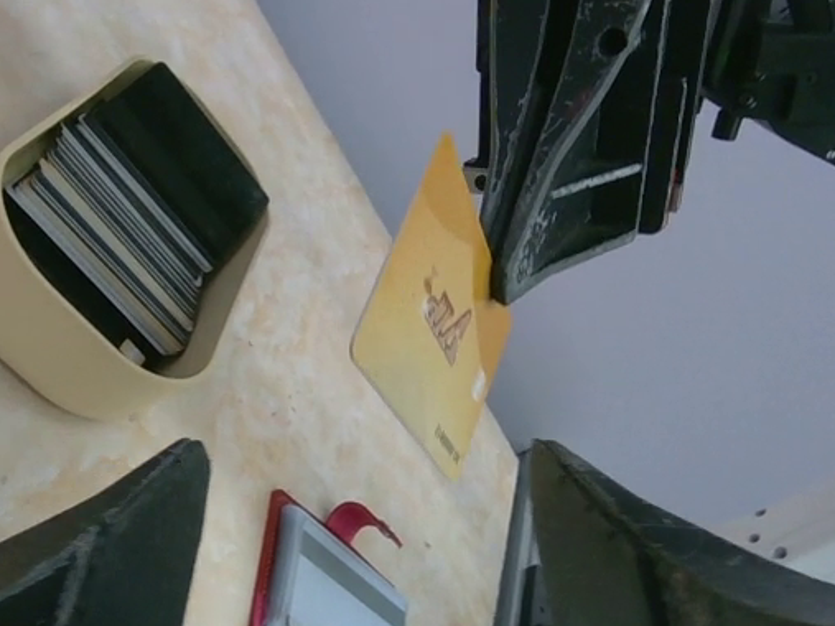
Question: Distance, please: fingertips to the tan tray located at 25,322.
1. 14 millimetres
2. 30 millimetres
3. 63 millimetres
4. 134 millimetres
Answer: 4. 134 millimetres

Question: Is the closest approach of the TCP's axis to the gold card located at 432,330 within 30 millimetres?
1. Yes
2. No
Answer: 1. Yes

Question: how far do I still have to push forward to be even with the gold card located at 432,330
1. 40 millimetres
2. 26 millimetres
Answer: 2. 26 millimetres

